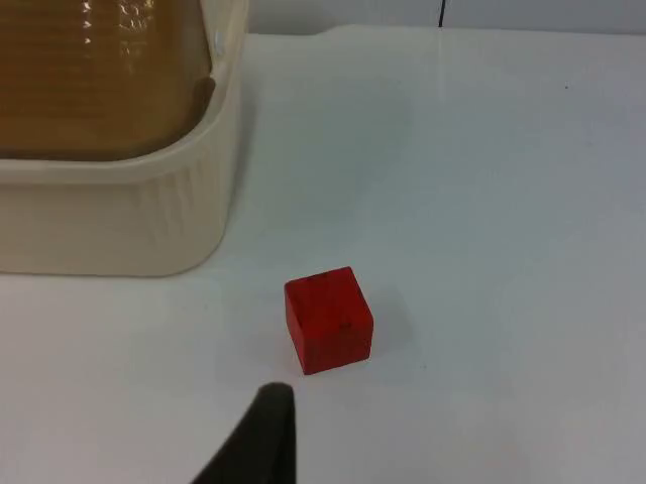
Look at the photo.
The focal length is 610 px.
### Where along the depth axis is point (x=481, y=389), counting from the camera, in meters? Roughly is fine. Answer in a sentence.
The distance from the camera to point (x=481, y=389) comes out to 0.42 m.

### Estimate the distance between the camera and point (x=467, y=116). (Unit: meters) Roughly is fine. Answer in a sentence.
The range from the camera to point (x=467, y=116) is 0.61 m.

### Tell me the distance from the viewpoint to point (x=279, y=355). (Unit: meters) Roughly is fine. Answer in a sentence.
The distance from the camera to point (x=279, y=355) comes out to 0.43 m.

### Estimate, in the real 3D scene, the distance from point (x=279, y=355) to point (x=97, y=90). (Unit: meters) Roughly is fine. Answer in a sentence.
The distance separating point (x=279, y=355) and point (x=97, y=90) is roughly 0.21 m.

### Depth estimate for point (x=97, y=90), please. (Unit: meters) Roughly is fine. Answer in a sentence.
The estimated depth of point (x=97, y=90) from the camera is 0.36 m.

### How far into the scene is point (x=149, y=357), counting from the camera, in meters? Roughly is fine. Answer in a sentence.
The camera sees point (x=149, y=357) at a depth of 0.43 m.

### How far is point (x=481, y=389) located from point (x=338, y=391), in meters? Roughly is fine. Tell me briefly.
Straight-line distance, point (x=481, y=389) to point (x=338, y=391): 0.10 m.

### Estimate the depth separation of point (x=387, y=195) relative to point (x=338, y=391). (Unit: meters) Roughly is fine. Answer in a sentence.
The depth gap between point (x=338, y=391) and the farther point (x=387, y=195) is 0.12 m.

